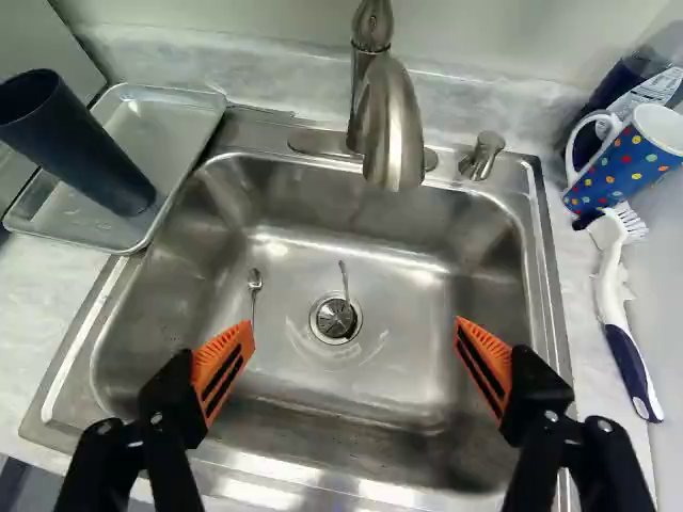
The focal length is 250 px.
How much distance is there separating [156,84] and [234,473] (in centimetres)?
65.3

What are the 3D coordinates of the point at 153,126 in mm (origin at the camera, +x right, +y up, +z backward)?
(-363, 260, -462)

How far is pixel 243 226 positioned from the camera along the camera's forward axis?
56.5cm

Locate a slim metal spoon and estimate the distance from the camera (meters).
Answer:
[253,282], 0.555 meters

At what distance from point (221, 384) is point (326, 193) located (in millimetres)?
402

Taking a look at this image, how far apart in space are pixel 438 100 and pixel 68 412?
664 mm

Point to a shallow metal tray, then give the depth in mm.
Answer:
(189, 112), 468 mm

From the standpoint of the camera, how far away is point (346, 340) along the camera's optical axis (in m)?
0.53

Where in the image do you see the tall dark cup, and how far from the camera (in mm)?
(91,155), 291 mm

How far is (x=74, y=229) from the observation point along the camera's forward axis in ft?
1.21

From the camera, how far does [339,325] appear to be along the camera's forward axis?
54.6 centimetres

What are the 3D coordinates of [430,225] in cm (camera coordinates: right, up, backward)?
(15.8, 8.3, -50.5)

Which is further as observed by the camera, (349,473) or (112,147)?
(112,147)

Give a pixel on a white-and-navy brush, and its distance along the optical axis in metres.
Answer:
(610, 288), 0.341 metres

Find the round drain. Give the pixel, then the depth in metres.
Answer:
(334,318), 0.551 metres

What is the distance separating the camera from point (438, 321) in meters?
0.54

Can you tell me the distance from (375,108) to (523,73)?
1.172 feet

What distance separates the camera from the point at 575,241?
1.282 feet

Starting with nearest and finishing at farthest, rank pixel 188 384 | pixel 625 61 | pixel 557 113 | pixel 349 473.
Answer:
pixel 188 384, pixel 349 473, pixel 625 61, pixel 557 113

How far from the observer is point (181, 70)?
17.59 inches

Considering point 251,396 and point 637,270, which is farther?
point 251,396

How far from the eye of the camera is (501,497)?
0.874 feet

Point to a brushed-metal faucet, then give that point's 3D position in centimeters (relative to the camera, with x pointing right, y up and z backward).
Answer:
[391, 123], at (3.1, 11.2, -19.7)
